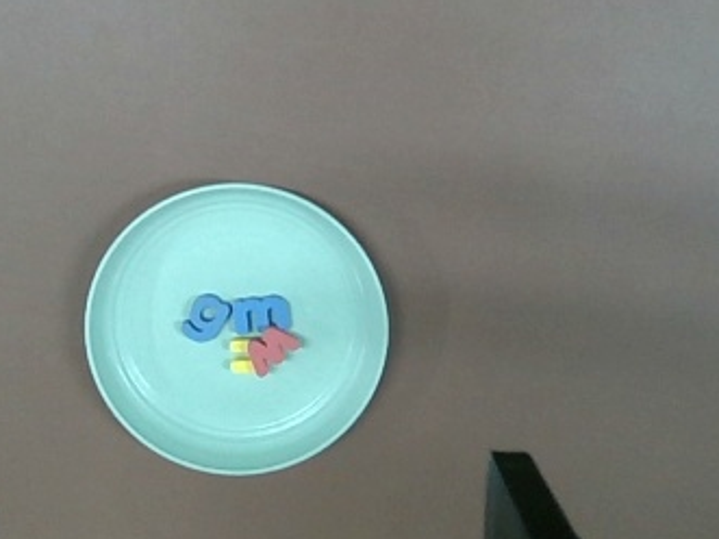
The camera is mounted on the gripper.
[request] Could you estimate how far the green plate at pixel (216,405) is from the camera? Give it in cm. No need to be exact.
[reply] 58 centimetres
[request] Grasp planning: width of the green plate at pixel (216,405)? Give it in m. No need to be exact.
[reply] 0.20 metres
